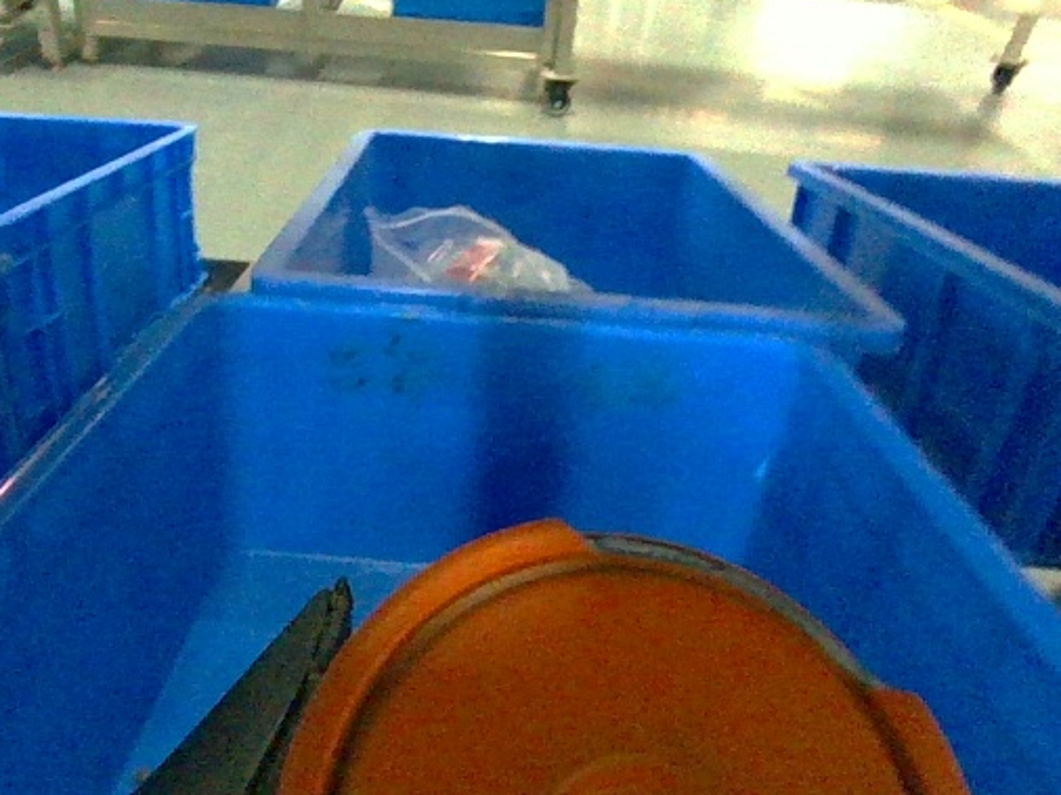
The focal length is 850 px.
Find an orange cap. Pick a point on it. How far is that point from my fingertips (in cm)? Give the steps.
Where the fingertips would meet: at (499, 623), depth ≈ 10.1 cm
Orange cap: at (565, 728), depth ≈ 6.1 cm
Forward = object depth − fingertip depth = 6.1 − 10.1 = -4.0 cm
Right of the fingertips ≈ 0.1 cm
Down from the fingertips ≈ -0.1 cm
Total distance = √(forward² + right² + down²) = √((-4.0)² + 0.1² + (-0.1)²) = 4.0 cm
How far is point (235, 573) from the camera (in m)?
0.474
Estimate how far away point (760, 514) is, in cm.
44.9
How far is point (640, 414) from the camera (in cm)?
44.4
